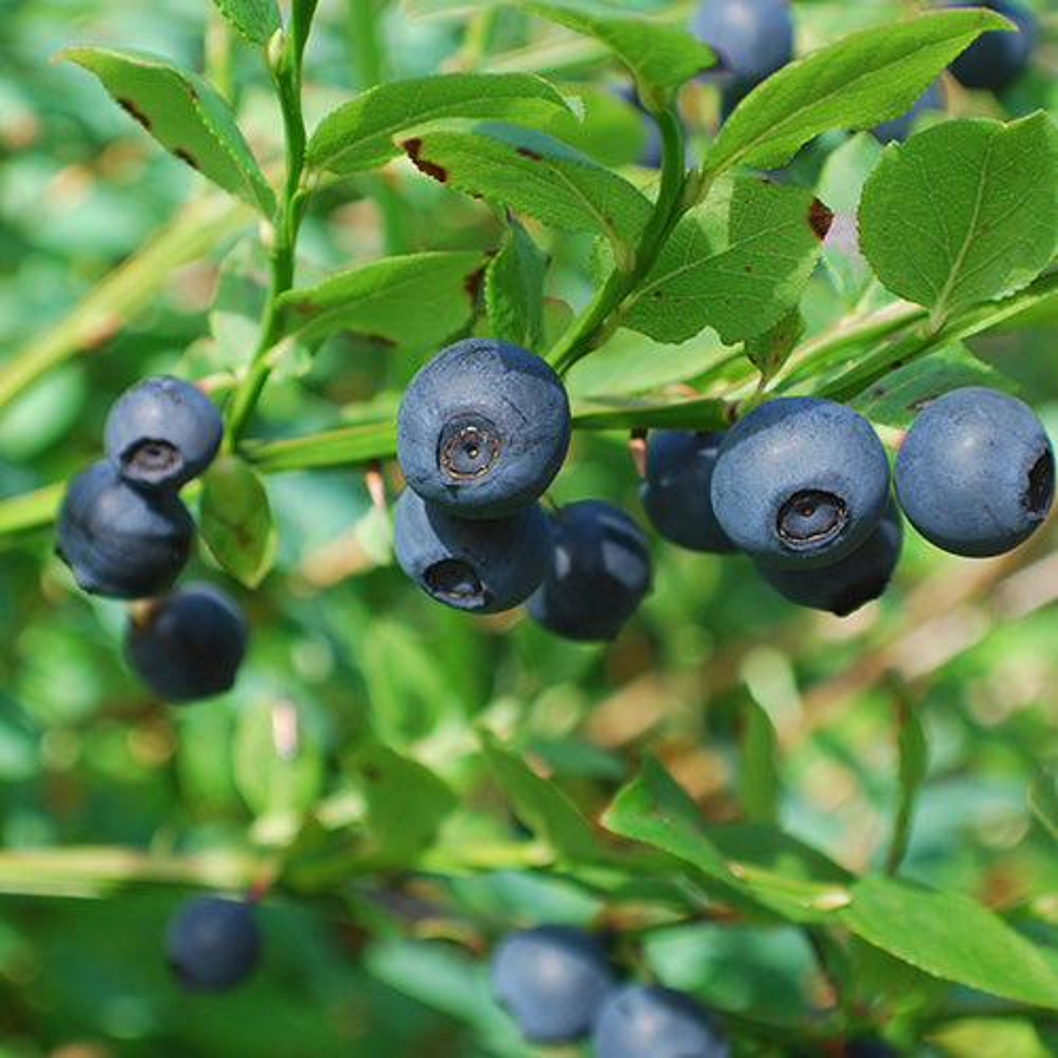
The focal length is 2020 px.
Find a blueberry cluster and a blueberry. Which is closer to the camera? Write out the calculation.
Blueberry cluster: at (153, 536), depth ~ 12.0 cm
Blueberry: at (483, 428), depth ~ 9.7 cm
Compare the depths: 9.7 < 12.0
Closer: blueberry
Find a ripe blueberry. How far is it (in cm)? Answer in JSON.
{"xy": [800, 481], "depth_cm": 9.8}
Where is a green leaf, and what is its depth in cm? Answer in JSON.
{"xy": [845, 85], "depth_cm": 9.3}
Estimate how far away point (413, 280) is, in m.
0.11
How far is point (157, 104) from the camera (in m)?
0.10
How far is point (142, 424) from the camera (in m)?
0.11
